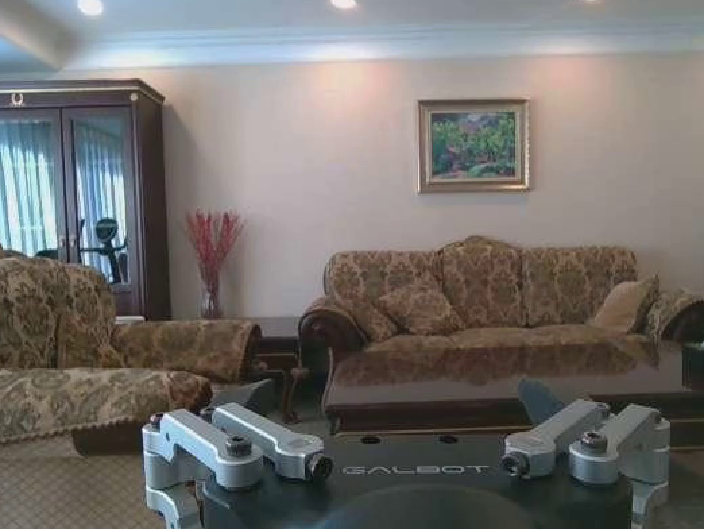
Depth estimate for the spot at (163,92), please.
3908 mm
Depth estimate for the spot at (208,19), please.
3671 mm
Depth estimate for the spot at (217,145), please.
3909 mm
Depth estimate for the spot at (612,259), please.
3534 mm
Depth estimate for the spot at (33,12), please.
3491 mm
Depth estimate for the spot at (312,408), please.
3236 mm
